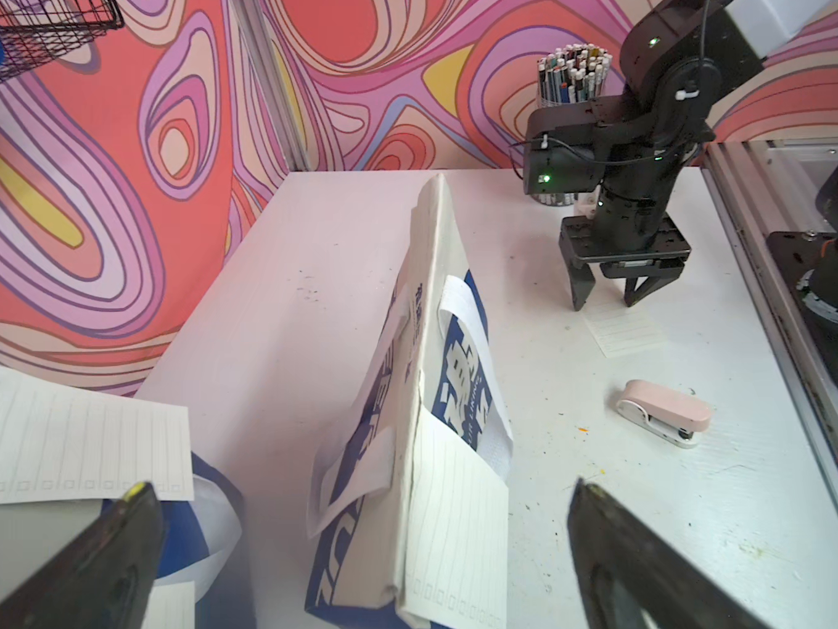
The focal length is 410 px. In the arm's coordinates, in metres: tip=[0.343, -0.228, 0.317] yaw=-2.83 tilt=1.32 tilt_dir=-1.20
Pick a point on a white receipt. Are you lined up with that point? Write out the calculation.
White receipt: pixel (19, 438)
Spot straight below the gripper: (401, 589)
Gap right in the picture ~ -0.209 m
Gap up in the picture ~ 0.076 m
Picture right, in the arm's axes = (cos(yaw), sin(yaw)) = (cos(-2.83), sin(-2.83)) = (-0.952, -0.307)
Picture up, in the arm's axes = (-sin(yaw), cos(yaw)) = (0.307, -0.952)
Move = gap right * picture right + gap up * picture up = -0.209 * (-0.952, -0.307) + 0.076 * (0.307, -0.952) = (0.222, -0.008) m
Target = tip + move = (0.343, -0.228) + (0.222, -0.008) = (0.565, -0.236) m
Length of the move = sqrt(0.222**2 + (-0.008)**2) = 0.222 m
Lined up (within 0.02 m)? 0.222 >= 0.02, so no
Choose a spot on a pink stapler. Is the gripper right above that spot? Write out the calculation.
Pink stapler: pixel (652, 405)
Spot straight below the gripper: (401, 589)
Gap right in the picture ~ 0.209 m
Gap up in the picture ~ 0.166 m
Picture right, in the arm's axes = (cos(yaw), sin(yaw)) = (cos(-2.83), sin(-2.83)) = (-0.952, -0.307)
Picture up, in the arm's axes = (-sin(yaw), cos(yaw)) = (0.307, -0.952)
Move = gap right * picture right + gap up * picture up = 0.209 * (-0.952, -0.307) + 0.166 * (0.307, -0.952) = (-0.148, -0.222) m
Target = tip + move = (0.343, -0.228) + (-0.148, -0.222) = (0.195, -0.450) m
Length of the move = sqrt((-0.148)**2 + (-0.222)**2) = 0.267 m
Lined up (within 0.02 m)? 0.267 >= 0.02, so no
